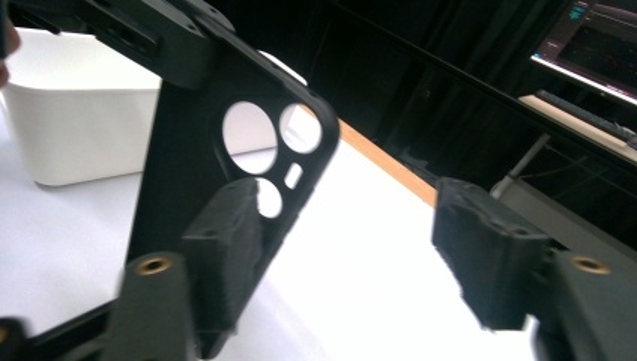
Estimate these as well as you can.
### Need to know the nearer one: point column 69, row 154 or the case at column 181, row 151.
The case at column 181, row 151

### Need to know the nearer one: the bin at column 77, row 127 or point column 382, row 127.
The bin at column 77, row 127

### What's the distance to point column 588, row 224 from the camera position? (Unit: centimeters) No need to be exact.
About 145 cm

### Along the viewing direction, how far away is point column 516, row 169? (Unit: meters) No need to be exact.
About 1.50 m

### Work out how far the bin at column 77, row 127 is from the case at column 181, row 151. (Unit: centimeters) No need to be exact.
About 16 cm

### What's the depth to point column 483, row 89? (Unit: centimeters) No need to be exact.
About 103 cm

